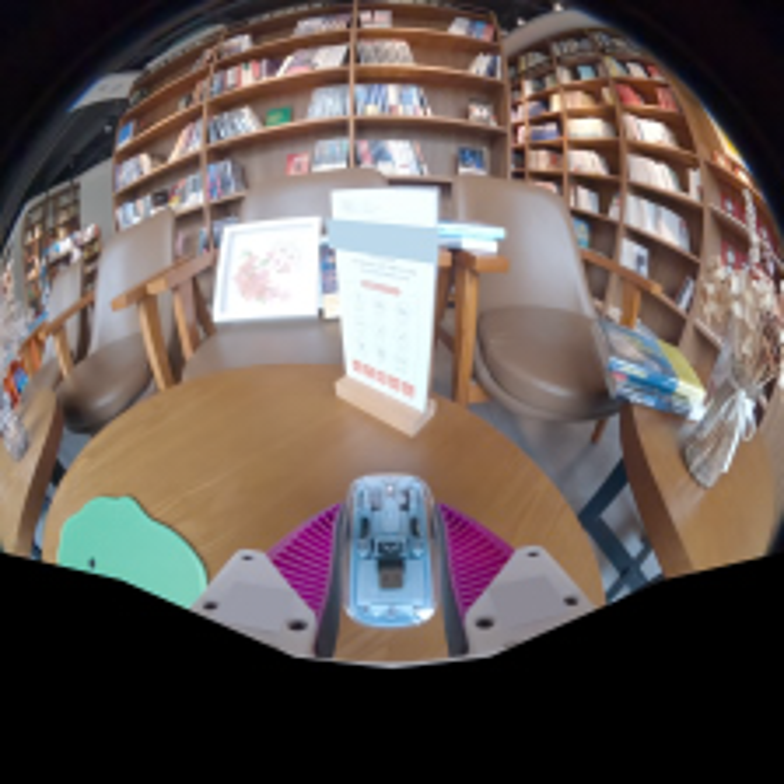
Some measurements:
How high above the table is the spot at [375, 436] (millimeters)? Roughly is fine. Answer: About 0 mm.
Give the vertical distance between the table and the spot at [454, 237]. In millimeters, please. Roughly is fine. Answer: About 126 mm.
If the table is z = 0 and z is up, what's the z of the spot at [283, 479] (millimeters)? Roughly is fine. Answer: About 0 mm.
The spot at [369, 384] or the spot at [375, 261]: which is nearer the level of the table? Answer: The spot at [369, 384].
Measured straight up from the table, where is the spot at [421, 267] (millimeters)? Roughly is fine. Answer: About 158 mm.
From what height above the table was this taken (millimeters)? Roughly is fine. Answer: About 219 mm.
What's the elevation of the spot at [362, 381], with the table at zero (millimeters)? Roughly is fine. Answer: About 23 mm.
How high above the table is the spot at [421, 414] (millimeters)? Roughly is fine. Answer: About 16 mm.
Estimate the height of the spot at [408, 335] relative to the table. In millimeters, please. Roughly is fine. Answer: About 96 mm.
